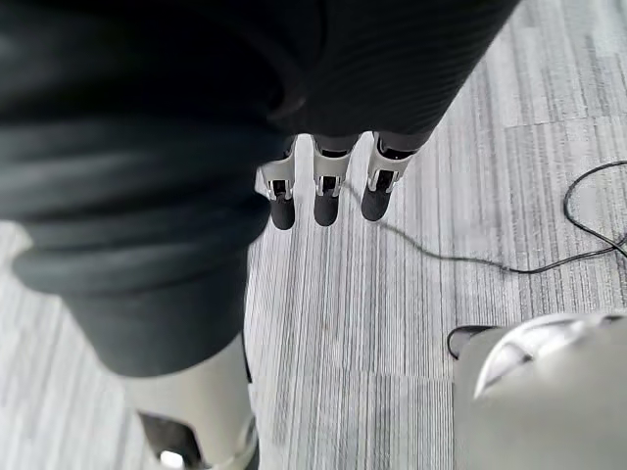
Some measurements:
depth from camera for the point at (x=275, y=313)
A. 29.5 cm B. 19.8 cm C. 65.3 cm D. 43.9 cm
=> C.
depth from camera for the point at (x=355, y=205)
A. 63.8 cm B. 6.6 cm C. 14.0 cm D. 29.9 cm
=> A.
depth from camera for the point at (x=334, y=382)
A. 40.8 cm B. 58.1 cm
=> B.
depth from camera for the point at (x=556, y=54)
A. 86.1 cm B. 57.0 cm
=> B.
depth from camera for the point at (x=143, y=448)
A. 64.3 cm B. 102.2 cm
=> A.
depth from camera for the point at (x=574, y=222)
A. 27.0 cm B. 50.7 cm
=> B.
